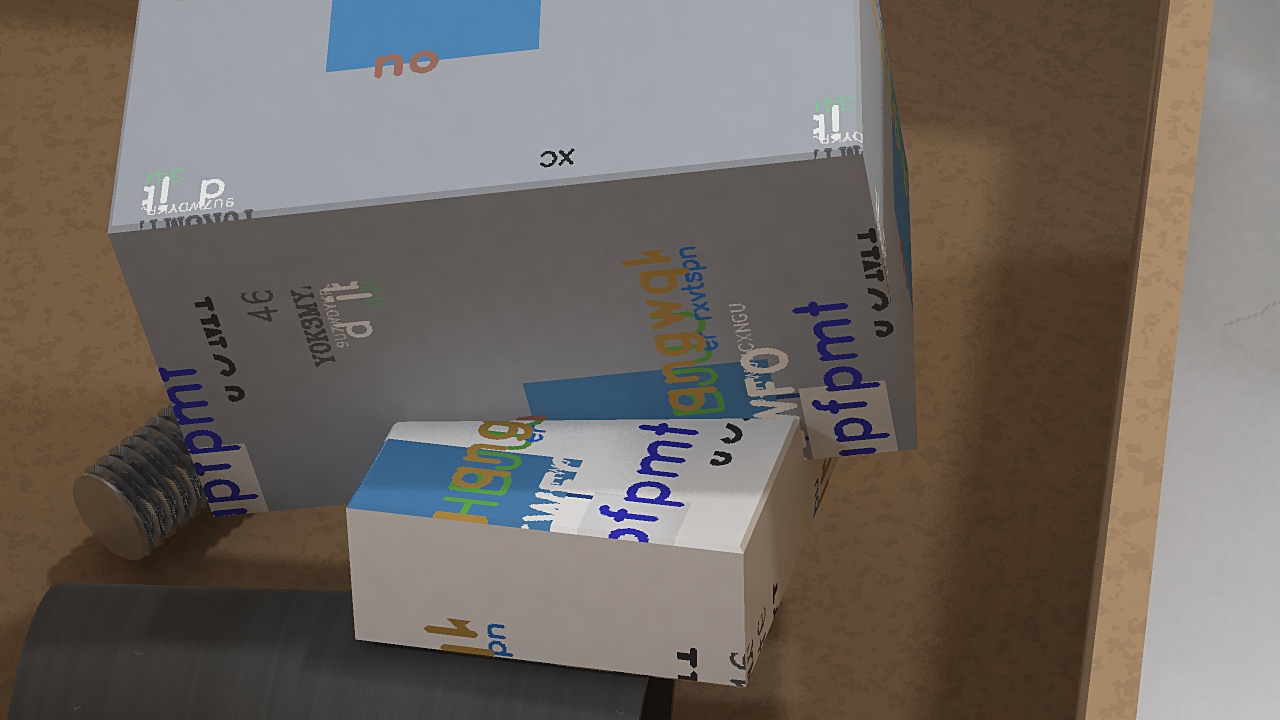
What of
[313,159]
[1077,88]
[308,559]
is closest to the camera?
[313,159]

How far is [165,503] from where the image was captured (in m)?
0.807

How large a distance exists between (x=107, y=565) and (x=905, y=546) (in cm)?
15.0

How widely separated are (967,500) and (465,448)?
0.145 meters

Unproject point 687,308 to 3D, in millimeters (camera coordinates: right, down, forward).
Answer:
(8, -8, 709)

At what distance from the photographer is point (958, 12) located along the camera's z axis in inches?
36.53

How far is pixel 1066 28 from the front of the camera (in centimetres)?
92.5

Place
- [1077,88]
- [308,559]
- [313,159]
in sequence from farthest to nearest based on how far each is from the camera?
[1077,88]
[308,559]
[313,159]

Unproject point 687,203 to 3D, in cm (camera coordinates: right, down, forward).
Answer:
(0.7, -2.5, 69.1)

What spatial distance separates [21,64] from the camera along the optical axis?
2.999 ft

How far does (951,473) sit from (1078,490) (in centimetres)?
2.4

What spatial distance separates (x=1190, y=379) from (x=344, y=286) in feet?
0.722

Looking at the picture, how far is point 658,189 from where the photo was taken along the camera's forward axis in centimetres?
68.8

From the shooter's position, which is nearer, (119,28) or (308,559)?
(308,559)

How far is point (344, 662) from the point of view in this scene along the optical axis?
72.3 centimetres

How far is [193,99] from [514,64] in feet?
0.175

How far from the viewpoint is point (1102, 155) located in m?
0.899

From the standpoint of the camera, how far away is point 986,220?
0.886m

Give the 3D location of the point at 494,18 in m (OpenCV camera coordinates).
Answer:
(-0.024, -0.056, 0.715)

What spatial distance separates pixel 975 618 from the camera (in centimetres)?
81.6

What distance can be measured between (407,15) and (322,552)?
142mm

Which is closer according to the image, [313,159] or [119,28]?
[313,159]

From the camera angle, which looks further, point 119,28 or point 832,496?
point 119,28
